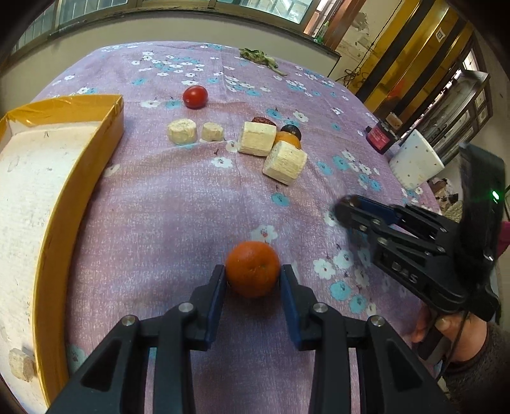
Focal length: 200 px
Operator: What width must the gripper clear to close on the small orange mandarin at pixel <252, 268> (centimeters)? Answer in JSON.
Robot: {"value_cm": 3.2}
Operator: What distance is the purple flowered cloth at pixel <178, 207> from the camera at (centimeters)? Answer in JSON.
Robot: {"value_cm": 14.1}
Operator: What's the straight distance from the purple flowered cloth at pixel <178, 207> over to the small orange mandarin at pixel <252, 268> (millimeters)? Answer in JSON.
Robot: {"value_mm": 75}
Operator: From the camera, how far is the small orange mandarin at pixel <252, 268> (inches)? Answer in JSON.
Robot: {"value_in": 4.2}
